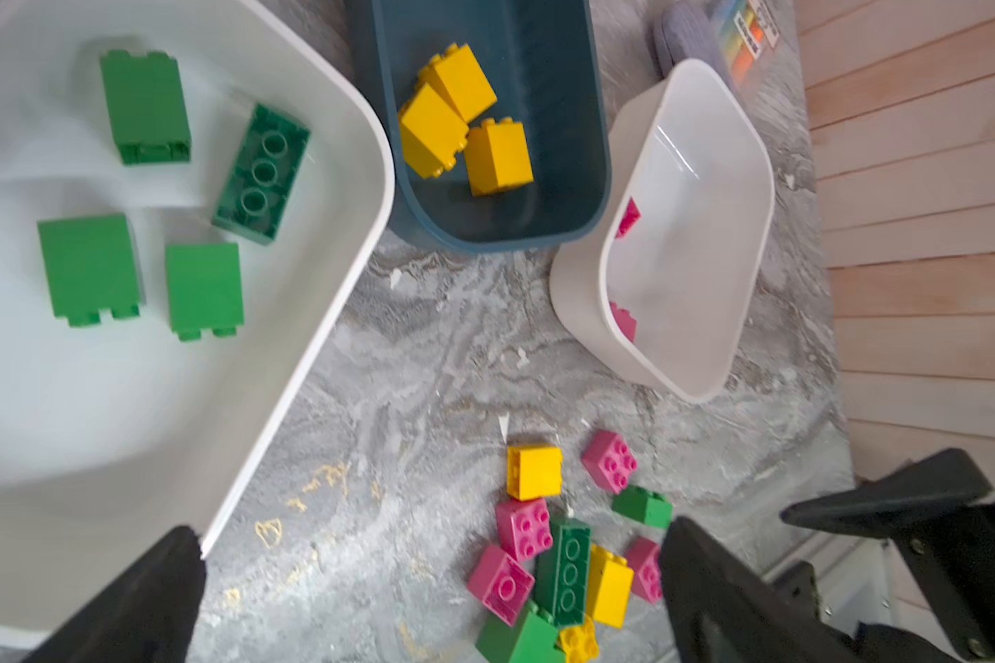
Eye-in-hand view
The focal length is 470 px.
Input: Looking at the pink lego @ (501, 582), how wide is it?
[A] 0.019 m
[B] 0.009 m
[C] 0.004 m
[D] 0.042 m
Output: D
Input: Nearer to camera: the green lego @ (87, 244), or the yellow brick @ (496, 142)?
[A] the yellow brick
[B] the green lego
Output: B
